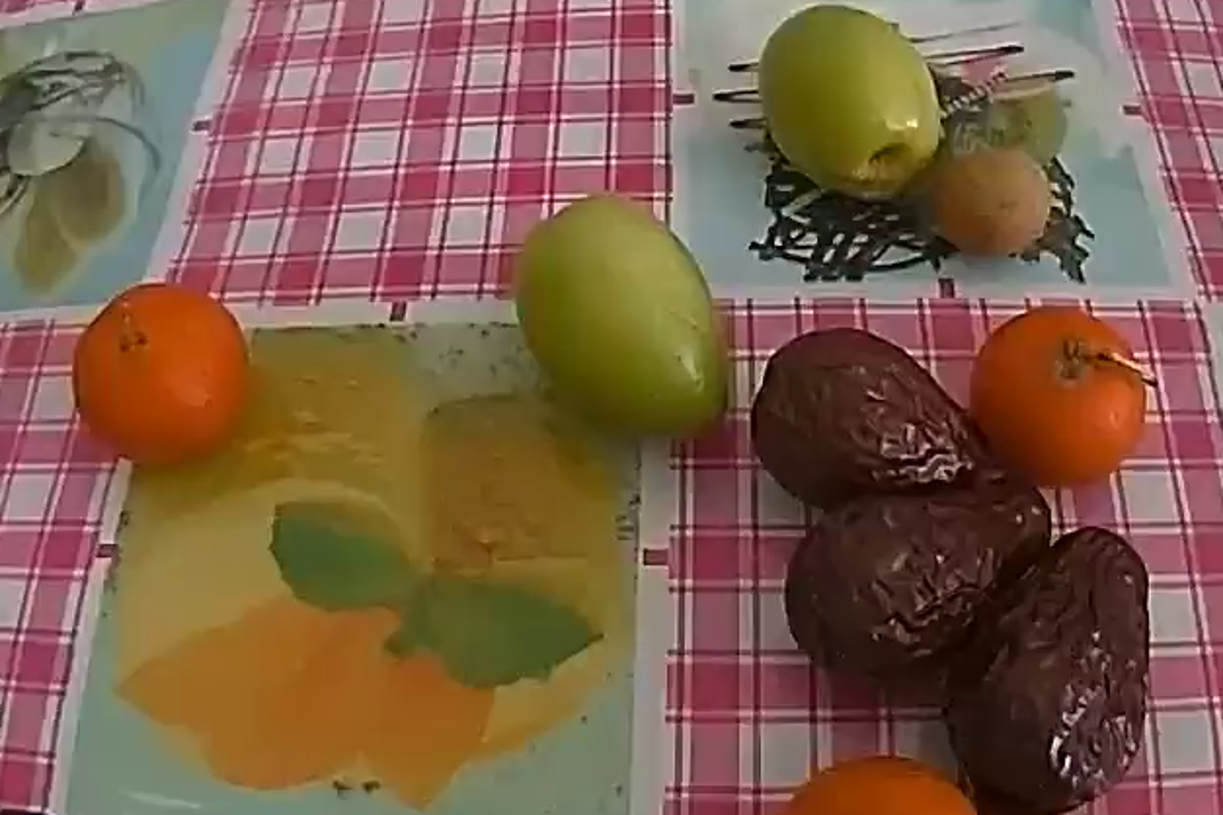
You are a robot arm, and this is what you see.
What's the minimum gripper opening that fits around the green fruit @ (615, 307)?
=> 1.4 inches
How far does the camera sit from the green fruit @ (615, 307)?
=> 8.8 inches
